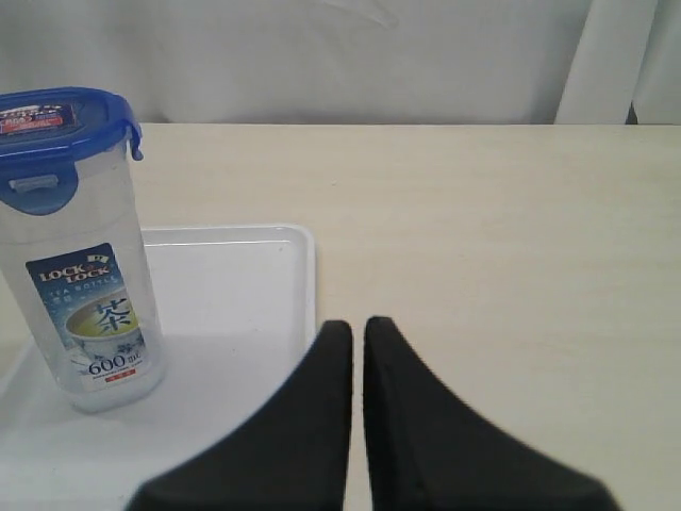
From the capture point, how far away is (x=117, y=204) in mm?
257

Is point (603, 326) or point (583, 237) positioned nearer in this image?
point (603, 326)

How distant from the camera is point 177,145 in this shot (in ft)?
2.100

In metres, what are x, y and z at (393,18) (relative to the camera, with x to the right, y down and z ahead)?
(0.067, -0.268, 0.655)

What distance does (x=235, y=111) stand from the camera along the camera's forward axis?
2.322 ft

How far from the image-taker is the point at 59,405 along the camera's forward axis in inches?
12.99

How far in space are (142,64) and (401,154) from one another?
0.345m

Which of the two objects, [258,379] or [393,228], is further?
[393,228]

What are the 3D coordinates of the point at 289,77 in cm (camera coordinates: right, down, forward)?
(-6.5, -20.6, 69.0)

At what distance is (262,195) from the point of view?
21.41 inches

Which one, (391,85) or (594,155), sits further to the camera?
(391,85)

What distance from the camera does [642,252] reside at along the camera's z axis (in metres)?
0.470

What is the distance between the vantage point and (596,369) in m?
0.357

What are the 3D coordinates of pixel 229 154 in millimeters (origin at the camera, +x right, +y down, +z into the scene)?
(-130, -94, 621)

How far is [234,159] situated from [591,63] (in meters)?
0.463

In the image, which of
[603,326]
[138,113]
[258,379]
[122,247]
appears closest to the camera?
[122,247]

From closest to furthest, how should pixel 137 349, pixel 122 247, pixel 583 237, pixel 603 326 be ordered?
1. pixel 122 247
2. pixel 137 349
3. pixel 603 326
4. pixel 583 237

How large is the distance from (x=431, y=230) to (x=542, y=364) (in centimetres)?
17.0

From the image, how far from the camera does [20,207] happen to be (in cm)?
22.9

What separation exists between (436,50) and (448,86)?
5.1 centimetres

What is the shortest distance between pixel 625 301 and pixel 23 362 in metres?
0.439

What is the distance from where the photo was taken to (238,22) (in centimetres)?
64.7

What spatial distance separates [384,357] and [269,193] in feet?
1.526
